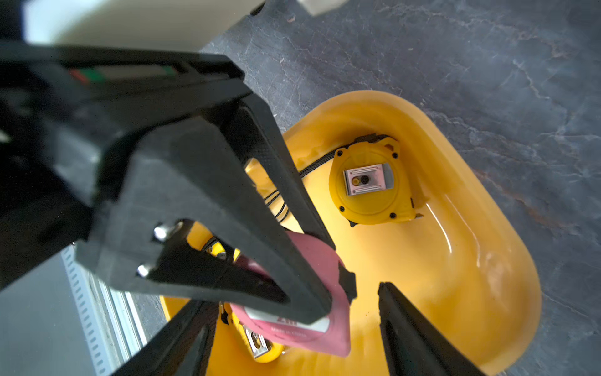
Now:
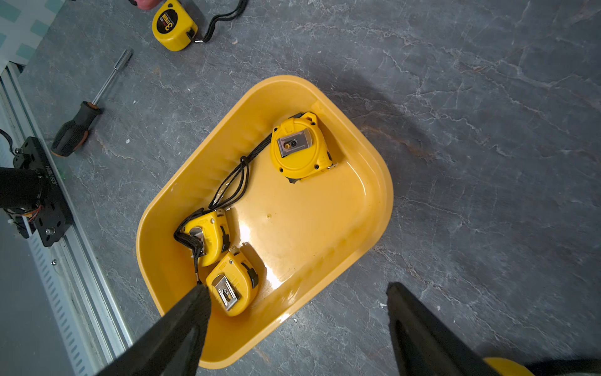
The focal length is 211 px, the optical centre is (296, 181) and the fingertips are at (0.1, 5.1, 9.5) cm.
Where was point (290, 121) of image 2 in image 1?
[362, 146]
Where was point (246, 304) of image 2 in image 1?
[275, 355]
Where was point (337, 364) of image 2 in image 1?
out of view
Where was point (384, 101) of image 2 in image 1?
[501, 135]
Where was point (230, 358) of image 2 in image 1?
out of view
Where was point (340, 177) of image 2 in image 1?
[419, 229]
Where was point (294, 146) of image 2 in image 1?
[365, 183]
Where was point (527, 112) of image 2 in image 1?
out of view
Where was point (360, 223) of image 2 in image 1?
[440, 297]
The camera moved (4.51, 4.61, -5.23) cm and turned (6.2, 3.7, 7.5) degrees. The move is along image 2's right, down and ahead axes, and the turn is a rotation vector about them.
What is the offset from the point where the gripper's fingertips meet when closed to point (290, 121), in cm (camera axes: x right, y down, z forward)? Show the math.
Match in image 1: (362, 146)
Lens distortion: small
Corrected for the turn = (362, 146) rotated by (-6.2, -3.7, -7.5) degrees = (343, 162)
Shift in x = 343 - 290 = 53 px
Pixels from centre = 343 - 296 = 47 px
Depth = (focal length * move right - pixels from centre * move ahead) / shift = (211 * 4.51 - 47 * (-5.23)) / 53 = (951.61 - (-245.81)) / 53 = 1197.42 / 53 = 22.6 cm
Right of the camera ≈ -0.6 cm
Down from the camera ≈ -6.0 cm
Offset = (right, down, depth) - fingertips = (-0.6, -6.0, 22.6) - (0.1, 5.1, 9.5) = (-0.7, -11.1, 13.1) cm
Between the fingers? no
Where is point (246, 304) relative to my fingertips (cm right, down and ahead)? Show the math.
Match in image 1: (275, 355)
Lens distortion: small
Corrected for the turn = (275, 355) rotated by (-6.2, -3.7, -7.5) degrees = (285, 401)
Shift in y = 401 - 304 = 97 px
Pixels from centre = 401 - 181 = 220 px
Depth = (focal length * move down - pixels from centre * move ahead) / shift = (211 * 4.61 - 220 * (-5.23)) / 97 = (972.71 - (-1150.6)) / 97 = 2123.31 / 97 = 21.9 cm
Right of the camera ≈ -5.2 cm
Down from the camera ≈ 11.9 cm
Offset = (right, down, depth) - fingertips = (-5.2, 11.9, 21.9) - (0.1, 5.1, 9.5) = (-5.3, 6.8, 12.4) cm
Between the fingers? no
